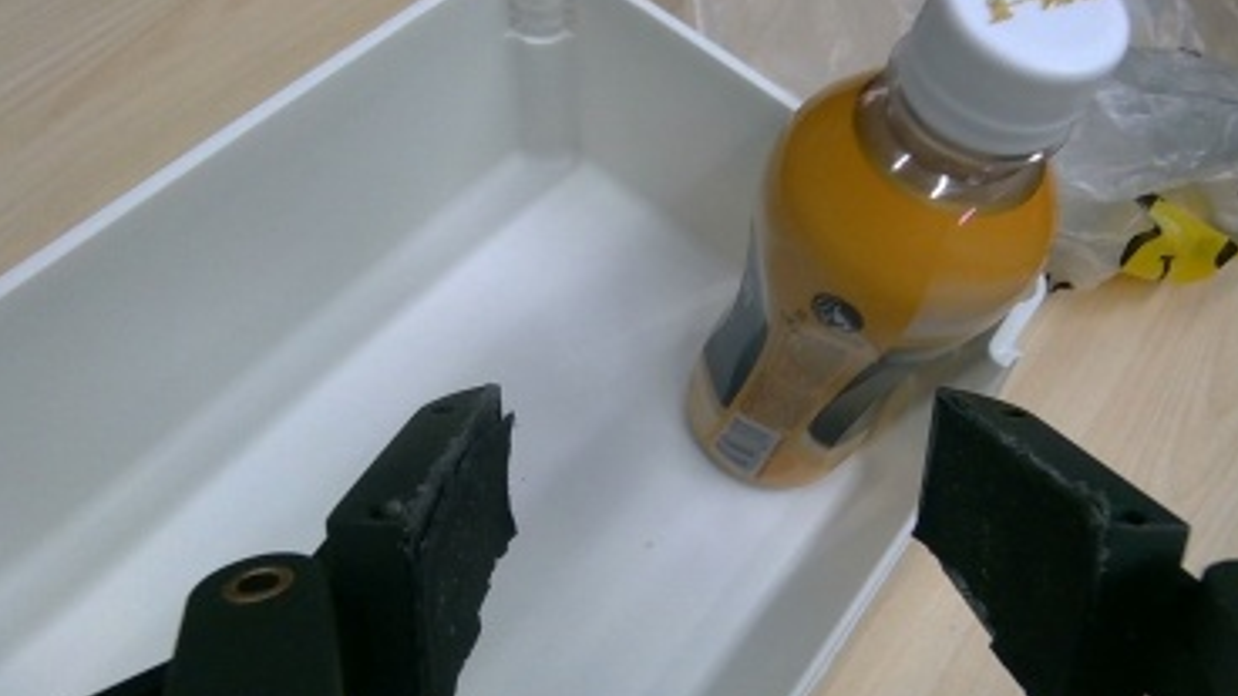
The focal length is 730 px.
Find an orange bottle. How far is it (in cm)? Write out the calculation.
Location: (903, 230)
Endpoints: (768, 174), (1035, 276)
Size in the image = √((1035 - 768)² + (276 - 174)²) = 286 px
Real size ≈ 5.4 cm
Distance from the camera = focal length × real size / size in the image = 730 × 5.4 / 286 = 13.8 cm
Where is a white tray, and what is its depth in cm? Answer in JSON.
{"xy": [455, 223], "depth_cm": 27.6}
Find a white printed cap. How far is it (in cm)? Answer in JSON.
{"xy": [1007, 52], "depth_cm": 10.4}
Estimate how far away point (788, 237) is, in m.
0.144
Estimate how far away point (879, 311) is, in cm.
14.1
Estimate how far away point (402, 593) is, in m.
0.069
